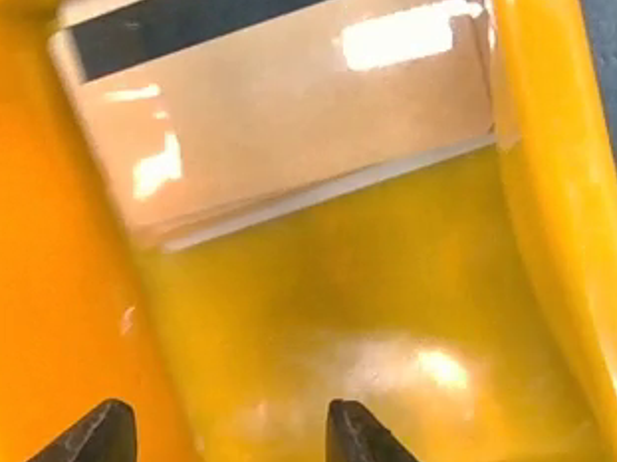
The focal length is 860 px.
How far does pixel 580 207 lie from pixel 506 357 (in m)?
0.09

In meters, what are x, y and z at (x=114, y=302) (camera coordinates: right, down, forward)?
(-0.045, 0.017, 0.197)

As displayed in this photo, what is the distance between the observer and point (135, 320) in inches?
8.11

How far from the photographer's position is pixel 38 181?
18.2 cm

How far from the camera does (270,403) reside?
0.21 metres

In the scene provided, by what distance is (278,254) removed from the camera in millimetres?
207

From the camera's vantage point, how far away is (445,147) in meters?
0.19

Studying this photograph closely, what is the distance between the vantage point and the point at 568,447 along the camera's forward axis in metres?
0.20

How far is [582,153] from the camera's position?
0.367 ft

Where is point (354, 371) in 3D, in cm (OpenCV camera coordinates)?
(1.1, 3.5, 20.9)

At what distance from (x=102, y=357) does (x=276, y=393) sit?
48 mm

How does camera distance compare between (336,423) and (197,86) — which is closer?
(336,423)

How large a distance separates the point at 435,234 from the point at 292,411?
0.189 ft

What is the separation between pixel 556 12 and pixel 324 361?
0.12m

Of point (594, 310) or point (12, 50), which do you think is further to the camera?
point (12, 50)

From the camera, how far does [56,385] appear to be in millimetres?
168

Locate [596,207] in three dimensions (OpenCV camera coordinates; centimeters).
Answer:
(3.7, -0.3, 11.2)

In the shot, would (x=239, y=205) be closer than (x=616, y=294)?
No

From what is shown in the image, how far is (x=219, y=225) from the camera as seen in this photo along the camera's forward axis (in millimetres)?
201

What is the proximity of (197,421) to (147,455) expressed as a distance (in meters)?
0.03

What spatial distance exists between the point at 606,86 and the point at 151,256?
0.11 meters
